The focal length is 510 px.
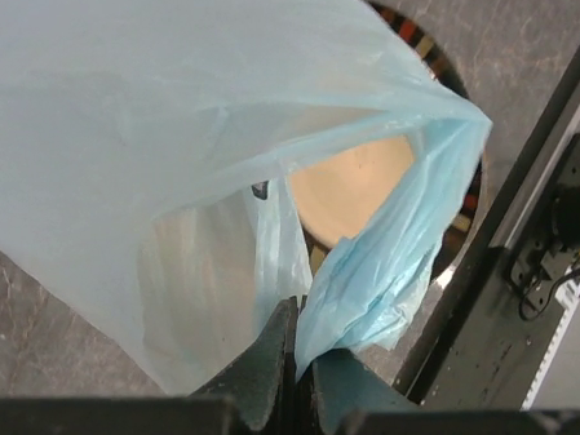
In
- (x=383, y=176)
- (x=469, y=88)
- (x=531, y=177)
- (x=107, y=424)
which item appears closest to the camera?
(x=107, y=424)

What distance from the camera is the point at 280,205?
112mm

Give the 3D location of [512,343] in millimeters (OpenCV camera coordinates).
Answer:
(212, 121, 469)

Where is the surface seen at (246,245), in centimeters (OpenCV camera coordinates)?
(-1.0, 0.7, 11.5)

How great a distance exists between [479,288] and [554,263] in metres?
0.096

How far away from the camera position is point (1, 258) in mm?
276

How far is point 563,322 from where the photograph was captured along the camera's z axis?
51.2cm

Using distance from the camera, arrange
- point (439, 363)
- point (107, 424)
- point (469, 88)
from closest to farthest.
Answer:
point (107, 424) < point (439, 363) < point (469, 88)

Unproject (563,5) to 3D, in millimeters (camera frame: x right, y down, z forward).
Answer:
(294, -227, 543)

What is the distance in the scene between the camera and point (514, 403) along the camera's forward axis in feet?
1.530

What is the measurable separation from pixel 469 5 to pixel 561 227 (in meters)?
0.229

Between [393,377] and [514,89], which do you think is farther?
[514,89]

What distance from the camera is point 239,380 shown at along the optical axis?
88 mm

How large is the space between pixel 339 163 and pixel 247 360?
0.945 ft

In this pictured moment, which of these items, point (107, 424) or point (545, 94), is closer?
point (107, 424)

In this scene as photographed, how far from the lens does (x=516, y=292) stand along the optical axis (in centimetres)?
47.5

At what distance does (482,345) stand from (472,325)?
0.072ft

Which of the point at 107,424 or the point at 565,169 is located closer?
the point at 107,424

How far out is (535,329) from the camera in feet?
1.595

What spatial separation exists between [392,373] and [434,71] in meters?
0.247

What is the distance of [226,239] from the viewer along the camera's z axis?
0.119 metres

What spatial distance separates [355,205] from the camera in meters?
0.380

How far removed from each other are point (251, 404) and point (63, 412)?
0.148ft
